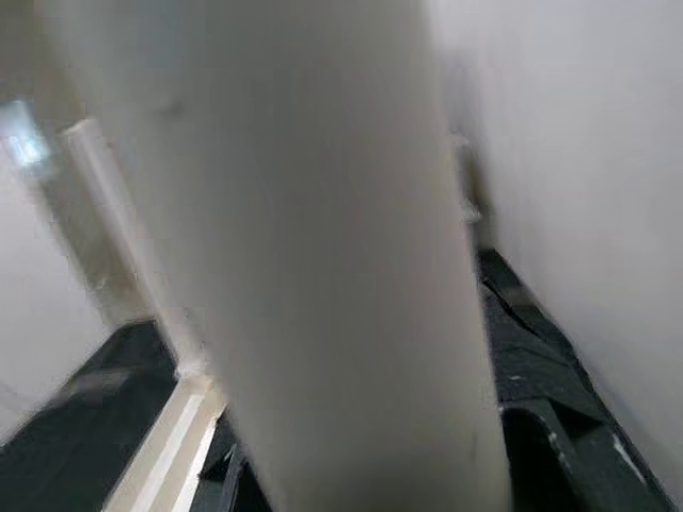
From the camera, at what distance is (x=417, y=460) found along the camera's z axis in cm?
6.2

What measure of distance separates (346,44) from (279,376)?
4.3 centimetres

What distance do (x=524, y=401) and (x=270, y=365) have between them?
36 mm

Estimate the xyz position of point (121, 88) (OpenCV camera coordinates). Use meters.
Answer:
(-0.025, -0.019, 0.049)

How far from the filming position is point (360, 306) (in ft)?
0.182

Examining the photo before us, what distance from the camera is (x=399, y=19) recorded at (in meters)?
0.051

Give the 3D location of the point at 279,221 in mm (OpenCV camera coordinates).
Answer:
(-7, -4, 51)

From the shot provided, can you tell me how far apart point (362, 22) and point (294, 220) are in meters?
0.024

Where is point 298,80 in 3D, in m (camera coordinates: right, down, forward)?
(-0.005, -0.019, 0.047)

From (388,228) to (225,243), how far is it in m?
0.020

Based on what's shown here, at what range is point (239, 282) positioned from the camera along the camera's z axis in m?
0.054

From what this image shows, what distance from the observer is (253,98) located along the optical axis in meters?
0.047

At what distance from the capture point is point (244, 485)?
63 millimetres

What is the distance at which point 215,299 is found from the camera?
57 millimetres

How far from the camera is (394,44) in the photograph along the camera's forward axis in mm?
51

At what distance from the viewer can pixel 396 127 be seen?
5.3 cm

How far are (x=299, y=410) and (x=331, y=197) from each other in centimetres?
3.0
